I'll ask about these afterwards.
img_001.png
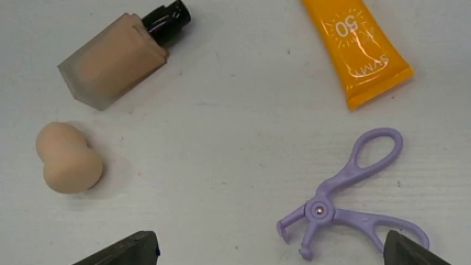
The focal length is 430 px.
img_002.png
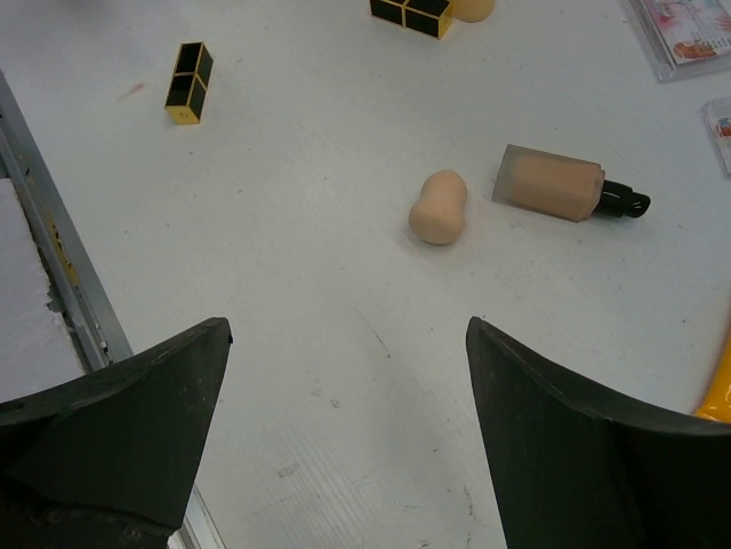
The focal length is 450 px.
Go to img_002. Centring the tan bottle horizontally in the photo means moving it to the left.
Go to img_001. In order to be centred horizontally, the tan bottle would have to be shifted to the right.
